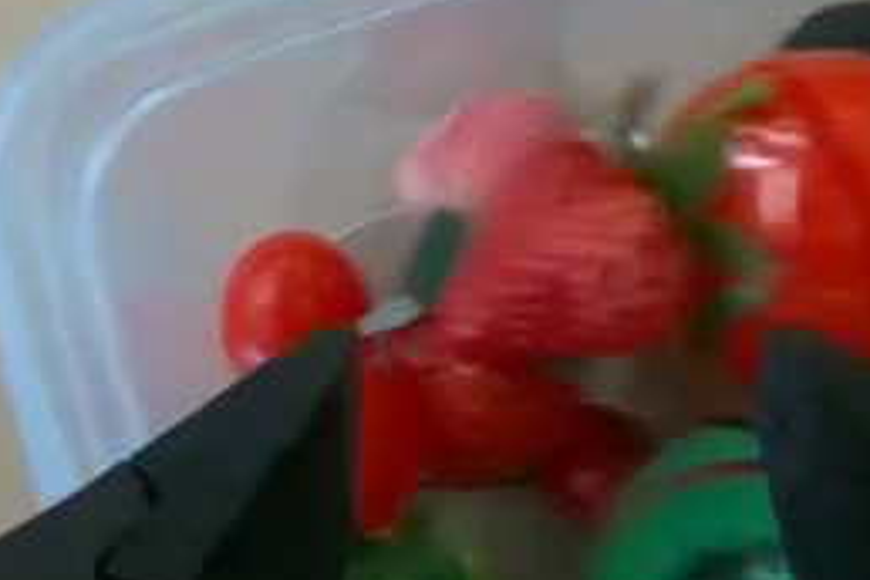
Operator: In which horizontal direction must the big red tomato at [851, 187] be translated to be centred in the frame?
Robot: left
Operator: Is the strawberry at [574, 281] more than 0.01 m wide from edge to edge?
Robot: yes
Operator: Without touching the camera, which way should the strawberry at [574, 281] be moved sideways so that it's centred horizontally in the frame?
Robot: left
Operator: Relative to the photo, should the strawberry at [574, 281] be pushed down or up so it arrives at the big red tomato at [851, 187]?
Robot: up
